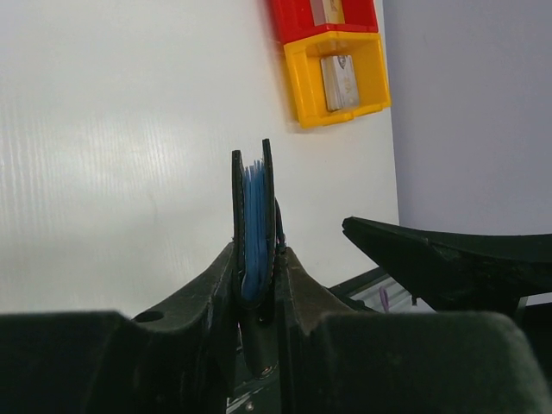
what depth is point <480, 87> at Somewhere near 63.1 centimetres.
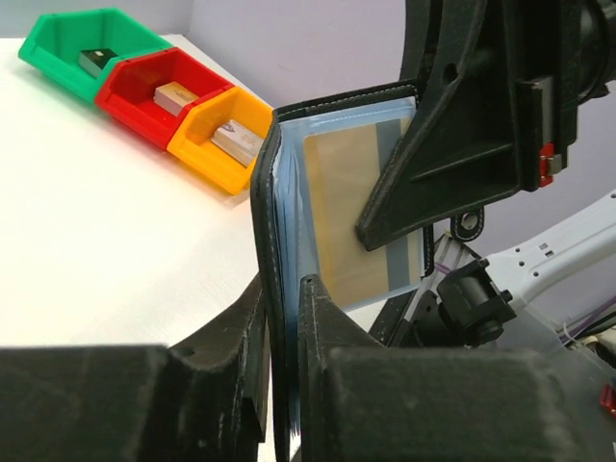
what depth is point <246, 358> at Somewhere near 6.8 centimetres.
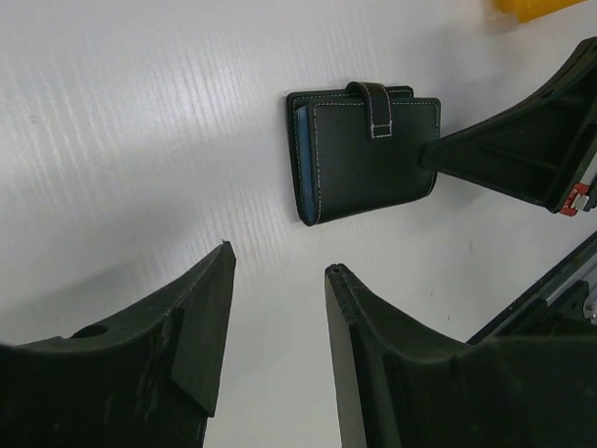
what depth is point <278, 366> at Somewhere near 23.9 centimetres.
